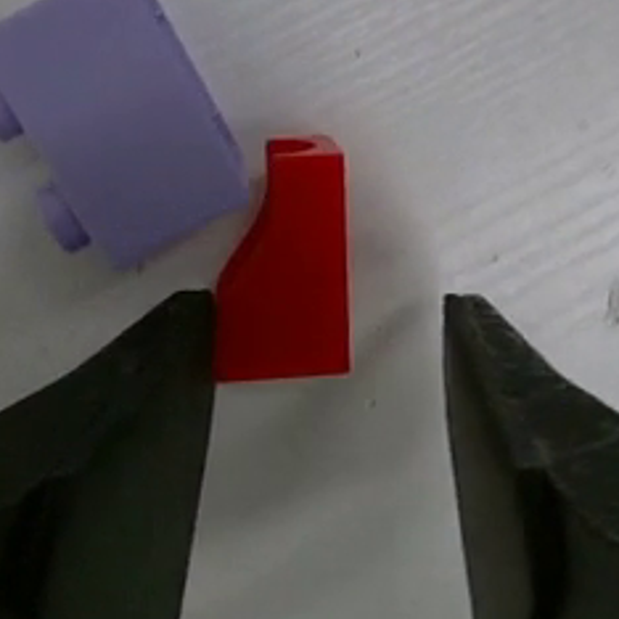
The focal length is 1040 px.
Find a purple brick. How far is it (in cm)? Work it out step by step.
Location: (85, 75)
Opposite edges: (37, 1), (168, 245)
Size in the image = √((168 − 37)² + (245 − 1)²) = 277 px
True size ≈ 3.1 cm
Distance = focal length × true size ÷ size in the image = 1040 × 3.1 ÷ 277 = 11.6 cm
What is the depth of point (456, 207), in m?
0.159
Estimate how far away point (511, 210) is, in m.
0.161
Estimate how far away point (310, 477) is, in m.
0.165
